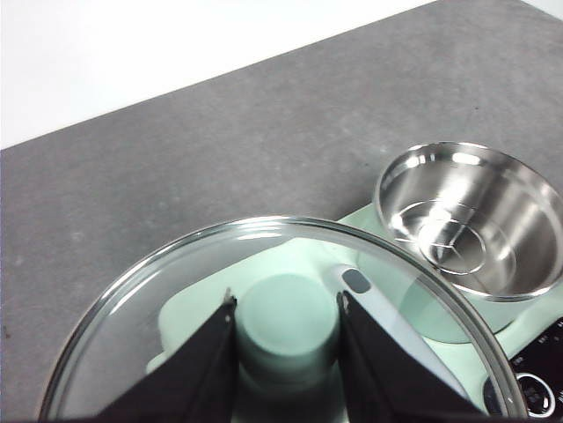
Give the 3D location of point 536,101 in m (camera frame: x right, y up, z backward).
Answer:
(0.396, 0.176, -0.642)

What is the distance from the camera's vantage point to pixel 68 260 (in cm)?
44.5

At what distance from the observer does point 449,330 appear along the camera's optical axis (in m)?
0.163

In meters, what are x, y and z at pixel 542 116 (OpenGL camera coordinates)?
(0.392, 0.147, -0.619)

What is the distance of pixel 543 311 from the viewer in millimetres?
363

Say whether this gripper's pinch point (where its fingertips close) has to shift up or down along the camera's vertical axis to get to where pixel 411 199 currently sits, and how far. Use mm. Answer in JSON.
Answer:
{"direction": "up", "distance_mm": 41}

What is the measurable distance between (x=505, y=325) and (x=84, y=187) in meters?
0.492

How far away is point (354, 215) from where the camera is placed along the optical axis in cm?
42.4

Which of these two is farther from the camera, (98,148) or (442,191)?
(98,148)

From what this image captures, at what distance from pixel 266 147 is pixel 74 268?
11.08 inches

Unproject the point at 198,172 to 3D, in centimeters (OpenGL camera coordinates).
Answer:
(-11.9, 5.3, -53.0)

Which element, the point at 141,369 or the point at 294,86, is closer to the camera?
the point at 141,369

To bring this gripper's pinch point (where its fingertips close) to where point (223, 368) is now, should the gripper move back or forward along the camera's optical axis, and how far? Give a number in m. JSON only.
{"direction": "back", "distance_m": 0.026}

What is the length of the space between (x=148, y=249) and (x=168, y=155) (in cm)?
15.1

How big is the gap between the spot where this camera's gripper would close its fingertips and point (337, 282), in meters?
0.065

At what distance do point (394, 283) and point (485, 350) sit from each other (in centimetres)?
4.4

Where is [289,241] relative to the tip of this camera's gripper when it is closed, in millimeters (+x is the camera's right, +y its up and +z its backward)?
(0, 15, -66)

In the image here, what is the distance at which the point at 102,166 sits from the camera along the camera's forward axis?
0.533 m

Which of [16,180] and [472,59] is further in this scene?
[472,59]

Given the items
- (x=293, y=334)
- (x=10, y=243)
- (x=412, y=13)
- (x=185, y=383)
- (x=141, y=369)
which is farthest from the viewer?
(x=412, y=13)

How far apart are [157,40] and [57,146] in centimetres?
20.0

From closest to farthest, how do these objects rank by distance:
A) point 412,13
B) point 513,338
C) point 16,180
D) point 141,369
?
point 141,369 < point 513,338 < point 16,180 < point 412,13

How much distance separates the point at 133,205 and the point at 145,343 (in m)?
0.365

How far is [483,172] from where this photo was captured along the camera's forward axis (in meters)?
0.368

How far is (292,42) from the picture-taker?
70.5cm

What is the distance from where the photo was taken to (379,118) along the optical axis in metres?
0.607

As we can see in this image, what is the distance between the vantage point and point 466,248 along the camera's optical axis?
0.373 m
